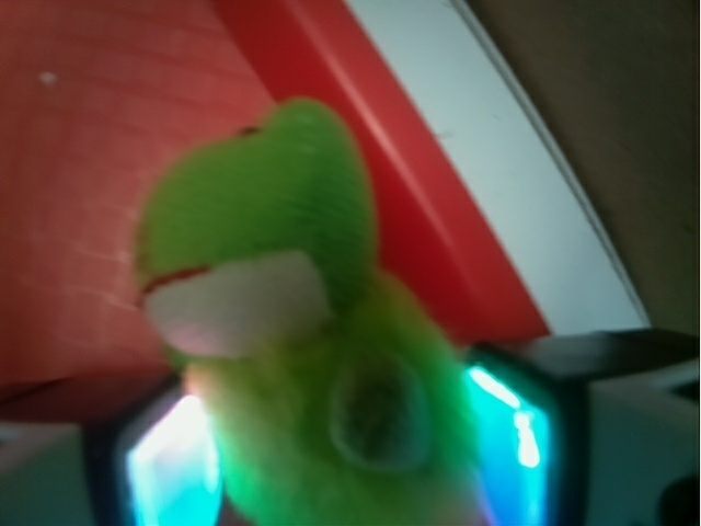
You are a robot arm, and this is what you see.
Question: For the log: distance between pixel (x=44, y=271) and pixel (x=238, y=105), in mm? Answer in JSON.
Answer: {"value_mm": 51}

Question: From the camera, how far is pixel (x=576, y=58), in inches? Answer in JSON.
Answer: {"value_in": 2.9}

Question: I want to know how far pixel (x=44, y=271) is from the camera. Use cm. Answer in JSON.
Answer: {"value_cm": 6.7}

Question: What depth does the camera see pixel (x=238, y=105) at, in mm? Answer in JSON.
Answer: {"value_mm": 74}

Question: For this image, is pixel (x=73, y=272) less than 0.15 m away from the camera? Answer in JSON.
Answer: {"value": true}

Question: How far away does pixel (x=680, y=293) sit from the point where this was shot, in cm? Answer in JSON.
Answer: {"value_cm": 8.3}

